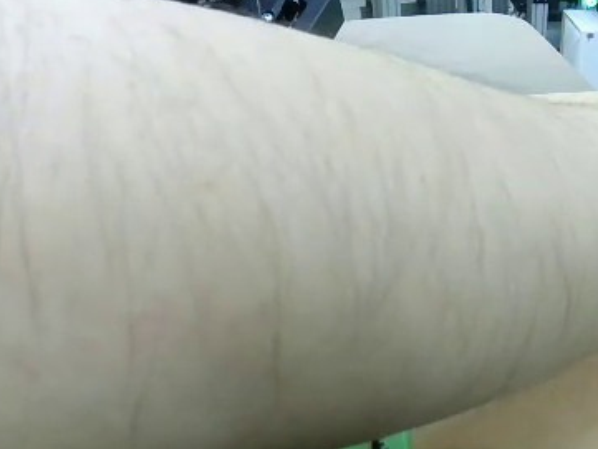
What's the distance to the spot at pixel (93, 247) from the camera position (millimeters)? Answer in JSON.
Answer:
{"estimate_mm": 75}
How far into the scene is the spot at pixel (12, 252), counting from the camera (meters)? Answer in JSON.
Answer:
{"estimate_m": 0.071}
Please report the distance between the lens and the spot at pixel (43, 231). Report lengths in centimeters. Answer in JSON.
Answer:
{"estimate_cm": 7.2}
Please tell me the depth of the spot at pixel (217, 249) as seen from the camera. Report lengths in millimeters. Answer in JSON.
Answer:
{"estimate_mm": 83}
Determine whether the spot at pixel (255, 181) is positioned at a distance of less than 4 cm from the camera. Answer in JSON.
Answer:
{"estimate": false}
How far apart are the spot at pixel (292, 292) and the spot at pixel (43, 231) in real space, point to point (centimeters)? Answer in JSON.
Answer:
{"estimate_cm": 3.7}
